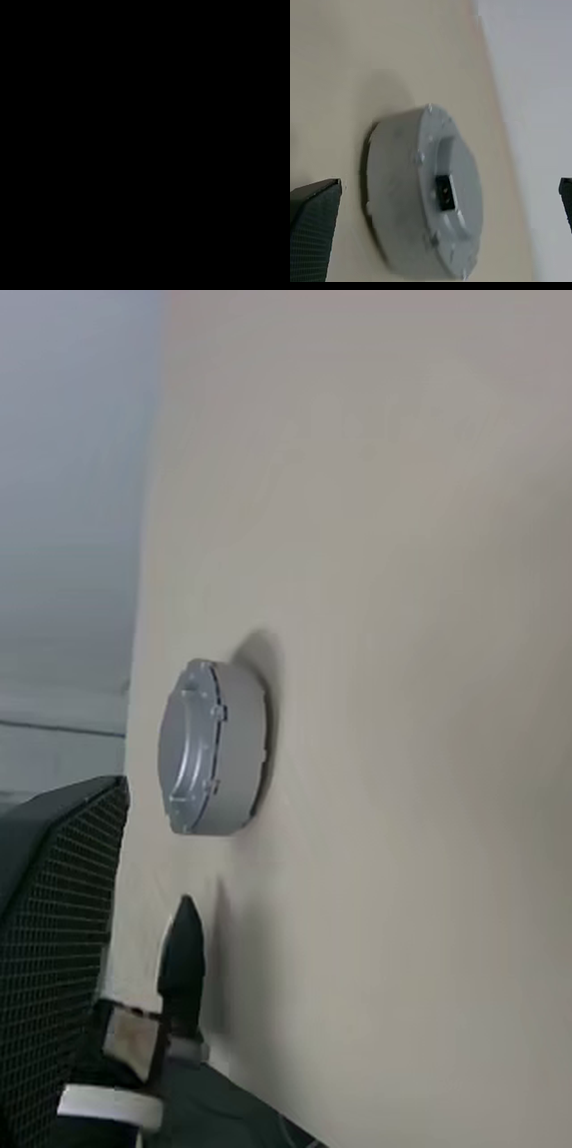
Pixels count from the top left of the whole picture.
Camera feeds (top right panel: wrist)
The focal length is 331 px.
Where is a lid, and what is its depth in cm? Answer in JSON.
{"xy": [425, 203], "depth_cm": 14.1}
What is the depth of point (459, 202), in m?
0.15
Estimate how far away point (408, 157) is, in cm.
14.8
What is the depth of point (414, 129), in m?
0.15
